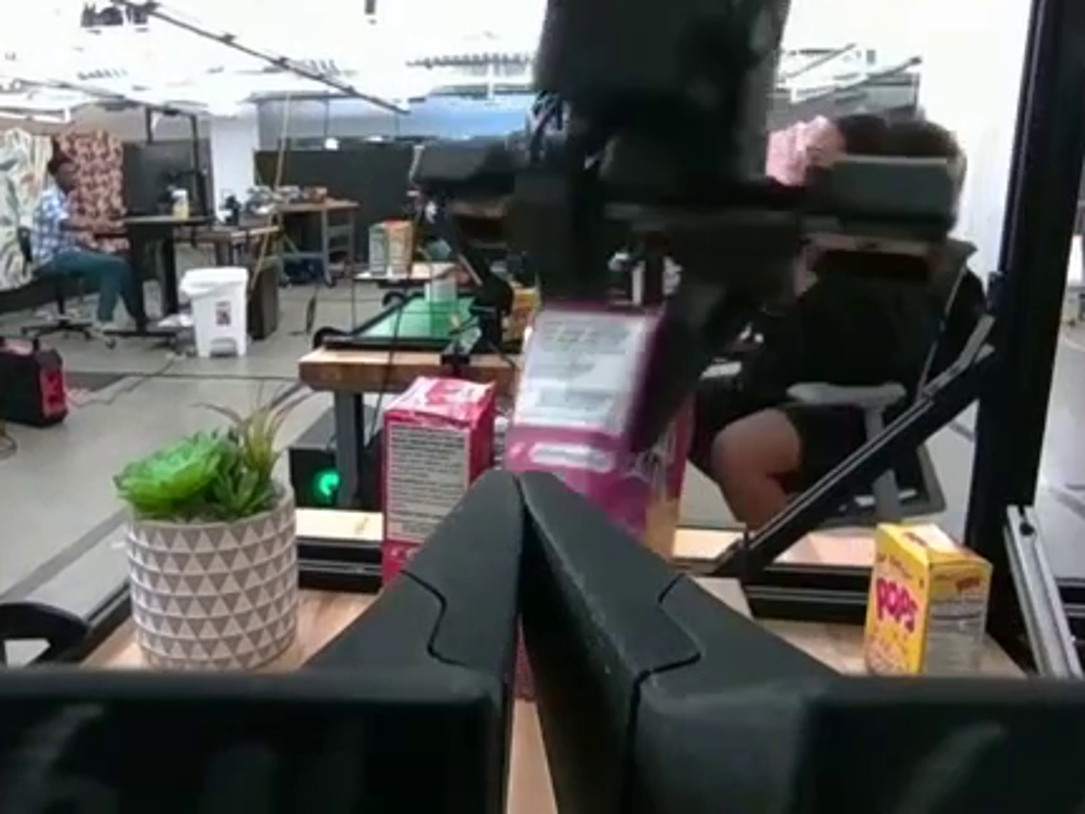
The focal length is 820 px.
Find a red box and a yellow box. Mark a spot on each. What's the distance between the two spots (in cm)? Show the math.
Red box: pixel (440, 413), depth ~ 36.4 cm
Yellow box: pixel (933, 576), depth ~ 53.5 cm
Gap in the image plane ~ 34.5 cm
Depth gap = 53.5 - 36.4 = 17.1 cm
Distance = sqrt(gap in the image plane**2 + depth gap**2) = sqrt(34.5**2 + 17.1**2) = 38.5 cm
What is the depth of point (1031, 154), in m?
0.59
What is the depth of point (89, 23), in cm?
520.8
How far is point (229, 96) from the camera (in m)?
5.59
